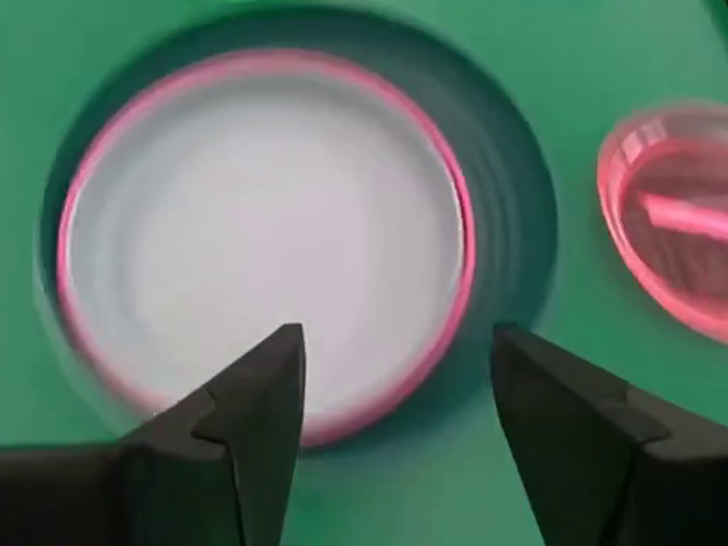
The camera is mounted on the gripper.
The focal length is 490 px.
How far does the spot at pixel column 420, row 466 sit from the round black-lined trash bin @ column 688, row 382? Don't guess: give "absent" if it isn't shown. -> absent
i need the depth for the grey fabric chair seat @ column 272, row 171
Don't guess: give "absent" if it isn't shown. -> absent
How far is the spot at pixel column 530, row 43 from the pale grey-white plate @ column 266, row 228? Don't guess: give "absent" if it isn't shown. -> 23.2 cm
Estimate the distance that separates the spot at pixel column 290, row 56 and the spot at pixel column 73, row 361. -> 17.7 cm
